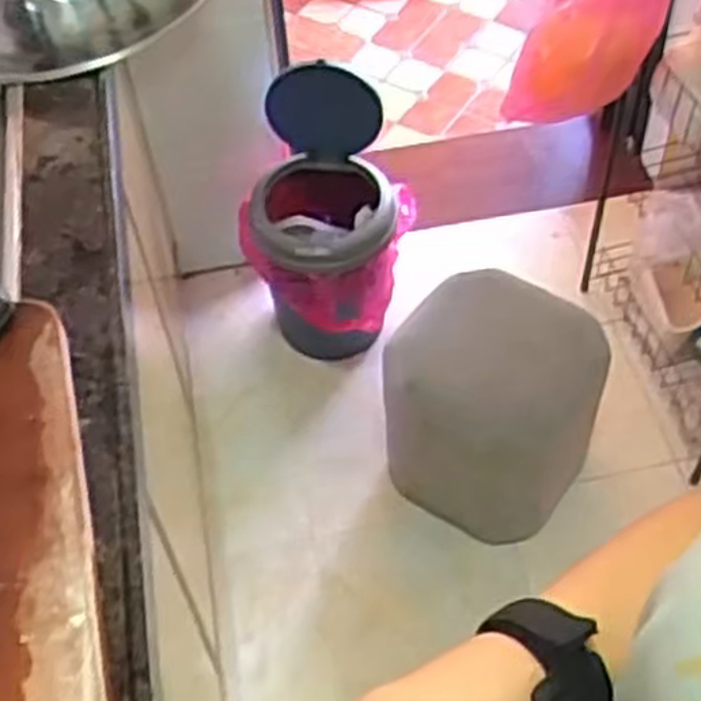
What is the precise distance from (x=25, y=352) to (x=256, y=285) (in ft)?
3.780

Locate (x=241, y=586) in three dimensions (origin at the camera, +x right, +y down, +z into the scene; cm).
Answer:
(-16.0, 34.5, 151.5)

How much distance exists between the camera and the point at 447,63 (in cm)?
250.8

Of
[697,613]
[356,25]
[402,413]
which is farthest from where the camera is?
[356,25]

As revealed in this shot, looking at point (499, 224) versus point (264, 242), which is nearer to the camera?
point (264, 242)

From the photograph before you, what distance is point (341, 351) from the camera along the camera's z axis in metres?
1.744

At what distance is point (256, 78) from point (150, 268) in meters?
0.428

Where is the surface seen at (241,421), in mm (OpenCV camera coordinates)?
(-173, 113, 1633)

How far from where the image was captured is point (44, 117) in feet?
3.208

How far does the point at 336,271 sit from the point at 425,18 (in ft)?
4.258

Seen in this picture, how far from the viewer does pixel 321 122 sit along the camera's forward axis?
5.457 feet

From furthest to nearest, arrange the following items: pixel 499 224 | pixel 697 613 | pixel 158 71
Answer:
pixel 499 224, pixel 158 71, pixel 697 613

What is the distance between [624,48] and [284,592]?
933mm

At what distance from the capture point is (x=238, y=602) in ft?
4.913

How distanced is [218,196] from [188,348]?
280 mm

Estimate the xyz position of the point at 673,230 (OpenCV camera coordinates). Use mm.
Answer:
(495, -184, 1536)

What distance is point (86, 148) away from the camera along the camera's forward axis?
0.945m

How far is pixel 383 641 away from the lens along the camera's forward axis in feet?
4.932

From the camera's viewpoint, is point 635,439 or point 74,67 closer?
point 74,67

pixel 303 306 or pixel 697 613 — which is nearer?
pixel 697 613

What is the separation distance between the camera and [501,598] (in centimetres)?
156.8

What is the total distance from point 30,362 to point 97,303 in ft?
0.270

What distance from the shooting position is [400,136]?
7.455 feet
